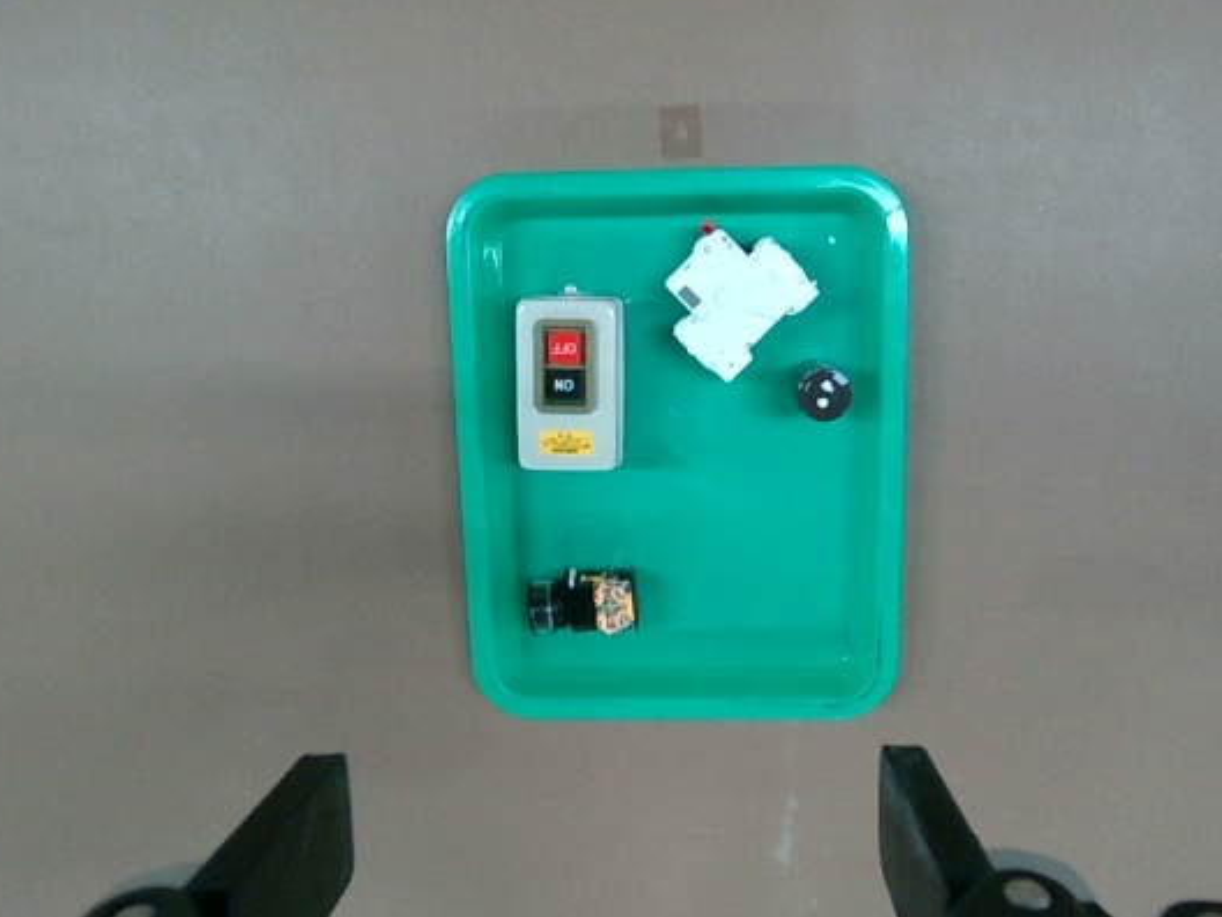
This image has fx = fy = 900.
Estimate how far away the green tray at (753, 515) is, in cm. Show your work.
Real size ≈ 33.0 cm
Edge pixels: (676, 172), (676, 716)
Apparent size = 716 - 172 = 544 px
Depth = focal length * real size / apparent size = 900 * 33.0 / 544 = 54.6 cm
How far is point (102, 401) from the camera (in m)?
0.568
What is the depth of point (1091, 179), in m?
0.519
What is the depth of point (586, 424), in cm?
50.4
